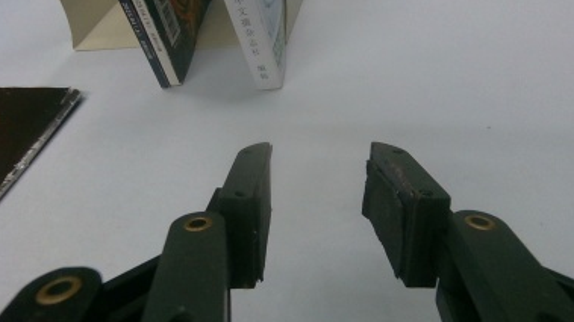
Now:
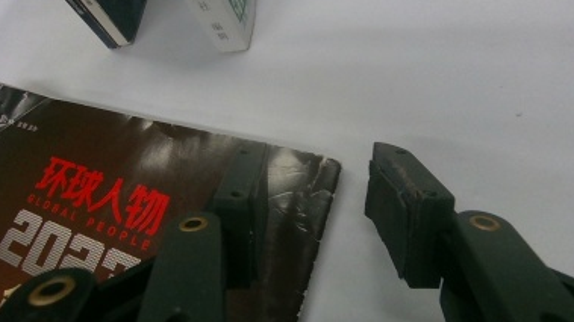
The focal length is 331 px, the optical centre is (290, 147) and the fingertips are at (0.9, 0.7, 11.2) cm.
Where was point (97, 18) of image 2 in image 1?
[161, 63]
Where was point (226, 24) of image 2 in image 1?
[269, 66]
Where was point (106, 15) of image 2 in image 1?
[169, 60]
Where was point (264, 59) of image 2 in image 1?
[293, 96]
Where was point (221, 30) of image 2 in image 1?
[264, 71]
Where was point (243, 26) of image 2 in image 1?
[279, 69]
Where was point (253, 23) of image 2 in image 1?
[285, 69]
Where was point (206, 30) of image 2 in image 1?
[252, 71]
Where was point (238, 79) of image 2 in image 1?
[270, 112]
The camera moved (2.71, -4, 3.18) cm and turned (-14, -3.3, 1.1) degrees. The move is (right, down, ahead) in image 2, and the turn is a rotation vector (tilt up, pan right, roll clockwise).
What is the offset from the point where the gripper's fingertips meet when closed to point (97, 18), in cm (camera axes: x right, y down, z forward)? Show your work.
Same point in image 1: (161, 63)
Lens distortion: small
With the camera's turn undone = (161, 63) rotated by (14, 3.3, -1.1) degrees = (169, -25)
Parallax in x = 169 - 97 = 72 px
Pixels from centre = 169 - 290 = -121 px
Depth = (focal length * move right - pixels from centre * move ahead) / parallax = (331 * 2.71 - (-121) * 3.18) / 72 = (897.01 - (-384.78)) / 72 = 1281.79 / 72 = 17.8 cm
Right of the camera = (x - centre x) * depth / focal length = (97 - 290) * 17.8 / 331 = -10.4 cm
Down from the camera = (y - centre y) * depth / focal length = (18 - 147) * 17.8 / 331 = -6.9 cm
From the fingertips = (right, down, depth) - fingertips = (-10.4, -6.9, 17.8) - (0.9, 0.7, 11.2) = (-11.3, -7.6, 6.6) cm
Would closing now pinch that exact spot? no
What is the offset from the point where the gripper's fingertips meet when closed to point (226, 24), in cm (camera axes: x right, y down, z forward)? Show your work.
Same point in image 1: (269, 66)
Lens distortion: small
With the camera's turn undone = (269, 66) rotated by (14, 3.3, -1.1) degrees = (285, -27)
Parallax in x = 285 - 226 = 59 px
Pixels from centre = 285 - 290 = -5 px
Depth = (focal length * move right - pixels from centre * move ahead) / parallax = (331 * 2.71 - (-5) * 3.18) / 59 = (897.01 - (-15.9)) / 59 = 912.91 / 59 = 15.5 cm
Right of the camera = (x - centre x) * depth / focal length = (226 - 290) * 15.5 / 331 = -3.0 cm
Down from the camera = (y - centre y) * depth / focal length = (24 - 147) * 15.5 / 331 = -5.8 cm
From the fingertips = (right, down, depth) - fingertips = (-3.0, -5.8, 15.5) - (0.9, 0.7, 11.2) = (-3.9, -6.5, 4.3) cm
Would closing now pinch that exact spot? no
